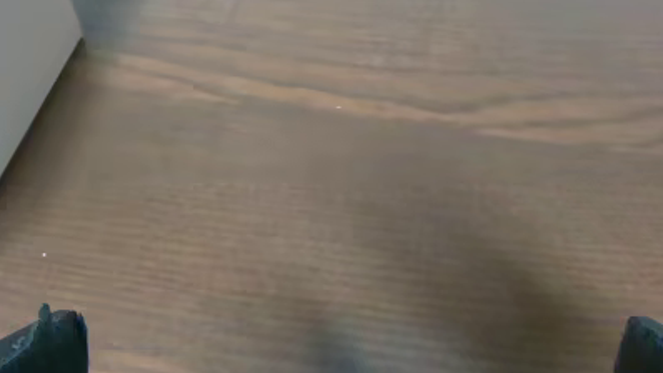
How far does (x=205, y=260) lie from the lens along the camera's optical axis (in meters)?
0.252

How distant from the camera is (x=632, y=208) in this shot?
10.94 inches

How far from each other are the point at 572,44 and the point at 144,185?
0.969 feet

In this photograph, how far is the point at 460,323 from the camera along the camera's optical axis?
0.235m

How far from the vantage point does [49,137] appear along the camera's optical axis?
0.976 feet

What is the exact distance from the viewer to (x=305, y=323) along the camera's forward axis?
0.234m

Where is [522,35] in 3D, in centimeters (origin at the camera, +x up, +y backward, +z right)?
(10.6, -37.1, 13.4)

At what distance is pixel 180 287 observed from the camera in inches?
9.56

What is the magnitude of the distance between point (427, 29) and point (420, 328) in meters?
0.223

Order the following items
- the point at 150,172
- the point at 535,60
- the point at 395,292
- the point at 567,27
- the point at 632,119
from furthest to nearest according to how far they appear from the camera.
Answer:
1. the point at 567,27
2. the point at 535,60
3. the point at 632,119
4. the point at 150,172
5. the point at 395,292

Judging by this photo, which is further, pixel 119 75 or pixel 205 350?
pixel 119 75

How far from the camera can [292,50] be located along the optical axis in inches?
13.83

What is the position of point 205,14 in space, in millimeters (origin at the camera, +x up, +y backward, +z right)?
(121, -375, -88)

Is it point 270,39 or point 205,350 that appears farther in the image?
point 270,39

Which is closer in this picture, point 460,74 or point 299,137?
point 299,137

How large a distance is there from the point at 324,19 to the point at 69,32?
0.165m

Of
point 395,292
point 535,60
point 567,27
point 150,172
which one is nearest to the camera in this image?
point 395,292

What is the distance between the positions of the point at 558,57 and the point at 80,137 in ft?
0.995

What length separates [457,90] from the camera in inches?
13.09

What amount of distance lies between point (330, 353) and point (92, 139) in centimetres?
17.6

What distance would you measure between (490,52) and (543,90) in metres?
0.047

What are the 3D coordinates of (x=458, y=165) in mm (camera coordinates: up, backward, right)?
(12, -293, 70)

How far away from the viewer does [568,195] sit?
0.923 ft
